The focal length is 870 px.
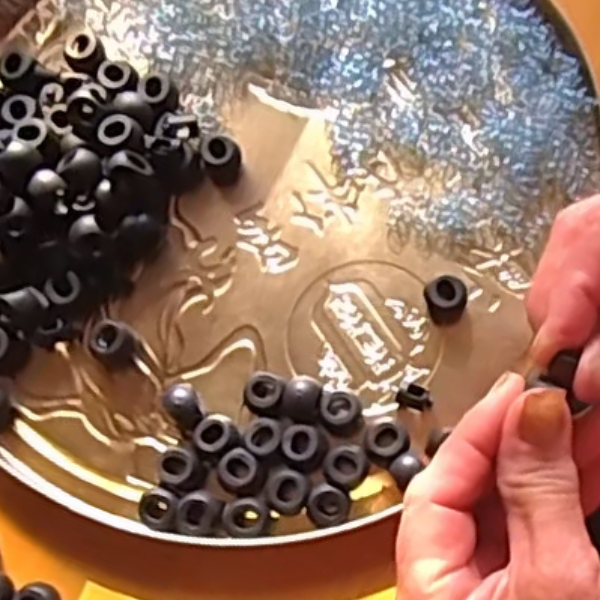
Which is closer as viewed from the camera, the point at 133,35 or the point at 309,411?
the point at 309,411

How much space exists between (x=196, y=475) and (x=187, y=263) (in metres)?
0.090

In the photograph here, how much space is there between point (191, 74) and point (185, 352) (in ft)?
0.405

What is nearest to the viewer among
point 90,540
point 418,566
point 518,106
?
point 418,566

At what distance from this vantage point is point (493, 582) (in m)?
0.244

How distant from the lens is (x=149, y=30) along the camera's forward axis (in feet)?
1.317

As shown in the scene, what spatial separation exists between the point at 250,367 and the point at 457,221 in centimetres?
10.5

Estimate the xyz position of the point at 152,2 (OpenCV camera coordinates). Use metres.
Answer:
(-0.063, -0.130, 0.406)

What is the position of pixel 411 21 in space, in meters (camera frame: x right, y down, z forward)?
(0.049, -0.121, 0.387)

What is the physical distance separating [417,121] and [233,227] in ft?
0.298

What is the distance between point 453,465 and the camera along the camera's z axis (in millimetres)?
253

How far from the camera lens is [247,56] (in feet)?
1.297

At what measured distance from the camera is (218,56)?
396mm

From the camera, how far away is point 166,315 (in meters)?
0.370

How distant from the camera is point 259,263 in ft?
1.219

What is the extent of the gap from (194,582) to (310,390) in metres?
0.085

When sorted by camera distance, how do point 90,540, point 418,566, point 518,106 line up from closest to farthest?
point 418,566 < point 90,540 < point 518,106

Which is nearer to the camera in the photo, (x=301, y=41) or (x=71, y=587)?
(x=71, y=587)

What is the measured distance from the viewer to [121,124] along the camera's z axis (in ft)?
1.216

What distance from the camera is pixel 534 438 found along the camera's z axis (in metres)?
0.249

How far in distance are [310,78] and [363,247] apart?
0.080 m

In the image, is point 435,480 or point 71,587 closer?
point 435,480

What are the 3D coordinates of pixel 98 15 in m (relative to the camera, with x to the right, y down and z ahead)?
(-0.088, -0.125, 0.411)
